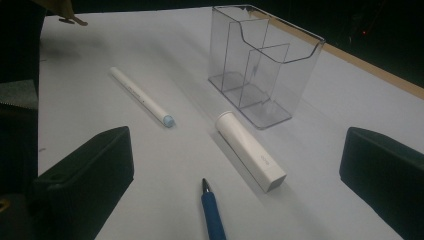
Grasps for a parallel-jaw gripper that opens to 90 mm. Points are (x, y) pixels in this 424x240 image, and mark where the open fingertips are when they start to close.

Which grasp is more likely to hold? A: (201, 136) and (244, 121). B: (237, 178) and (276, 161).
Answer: B

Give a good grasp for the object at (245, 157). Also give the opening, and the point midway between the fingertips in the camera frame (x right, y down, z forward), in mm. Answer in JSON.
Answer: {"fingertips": [[223, 172], [278, 153]], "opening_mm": 63, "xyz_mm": [39, 41, 211]}

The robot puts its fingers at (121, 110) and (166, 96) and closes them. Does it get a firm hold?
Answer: Yes

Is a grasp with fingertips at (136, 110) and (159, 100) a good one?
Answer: Yes

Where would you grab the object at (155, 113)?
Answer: [[125, 100], [148, 91]]

